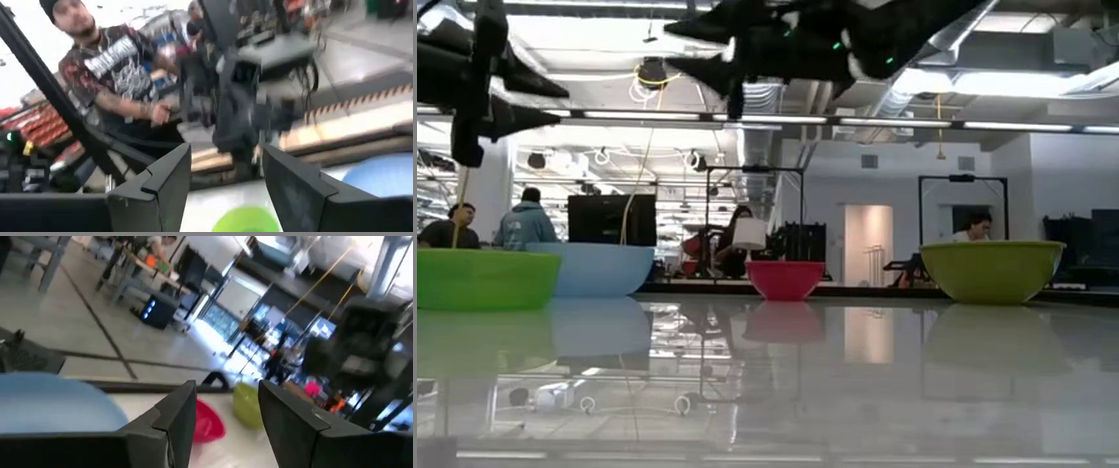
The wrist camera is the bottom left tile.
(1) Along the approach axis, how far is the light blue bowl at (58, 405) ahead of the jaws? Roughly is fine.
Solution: I'd say 15 cm.
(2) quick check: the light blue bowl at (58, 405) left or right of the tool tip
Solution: I'm going with left.
